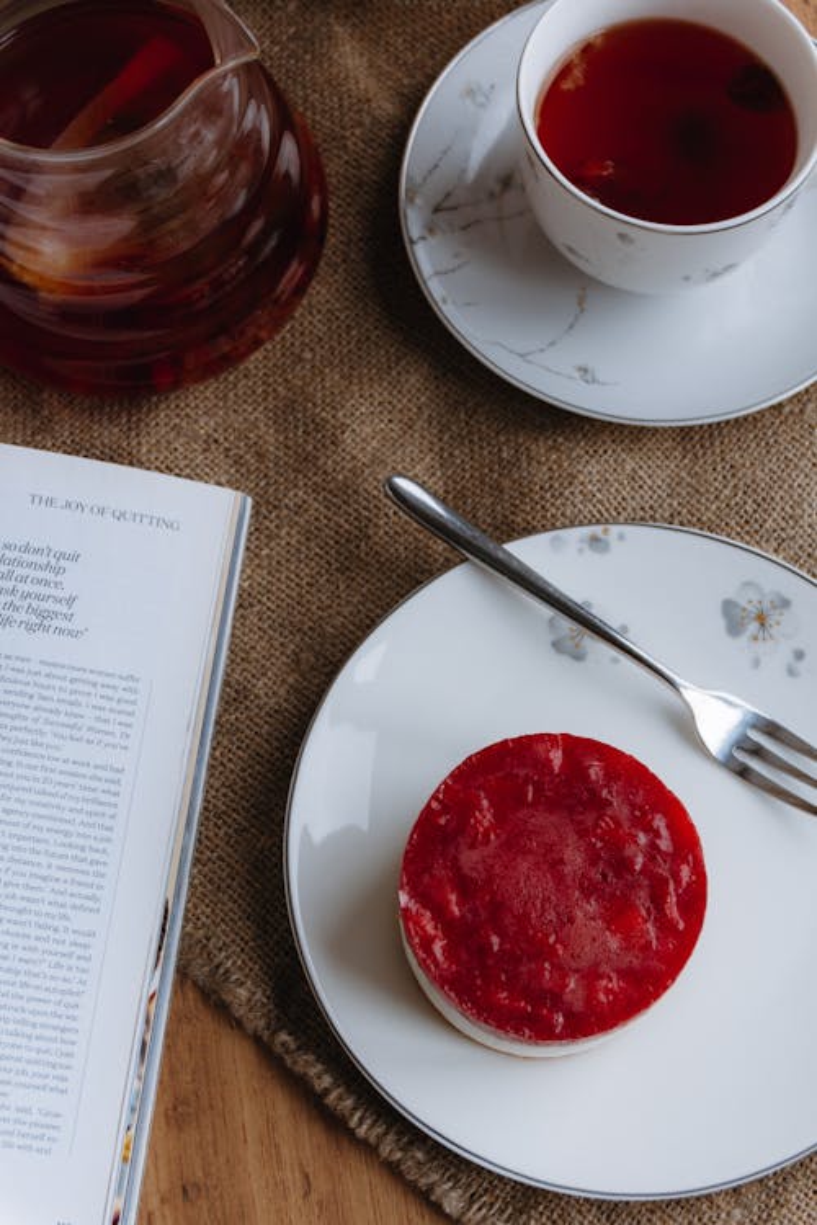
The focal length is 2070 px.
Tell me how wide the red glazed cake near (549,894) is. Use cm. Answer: 7.7
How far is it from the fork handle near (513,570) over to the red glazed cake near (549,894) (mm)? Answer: 87
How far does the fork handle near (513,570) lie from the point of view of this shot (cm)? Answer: 53.2
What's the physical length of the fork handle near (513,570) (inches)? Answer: 3.7
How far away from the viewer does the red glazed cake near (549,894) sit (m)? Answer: 0.493
